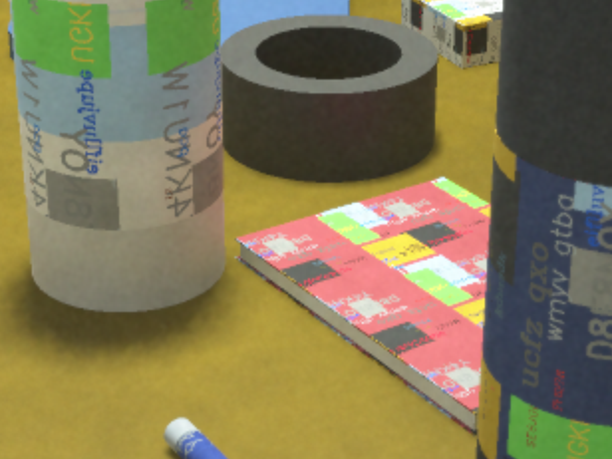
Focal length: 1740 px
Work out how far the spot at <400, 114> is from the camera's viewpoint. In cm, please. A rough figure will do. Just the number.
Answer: 87
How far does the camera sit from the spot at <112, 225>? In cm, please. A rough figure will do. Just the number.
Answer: 74
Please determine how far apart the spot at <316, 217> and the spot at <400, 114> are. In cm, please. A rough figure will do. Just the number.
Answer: 9
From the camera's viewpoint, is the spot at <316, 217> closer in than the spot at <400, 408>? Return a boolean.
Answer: false
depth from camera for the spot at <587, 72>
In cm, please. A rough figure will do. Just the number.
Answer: 50
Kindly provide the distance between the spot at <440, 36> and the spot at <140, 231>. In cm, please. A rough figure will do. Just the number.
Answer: 34
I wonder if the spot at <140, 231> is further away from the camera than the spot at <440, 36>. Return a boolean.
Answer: false
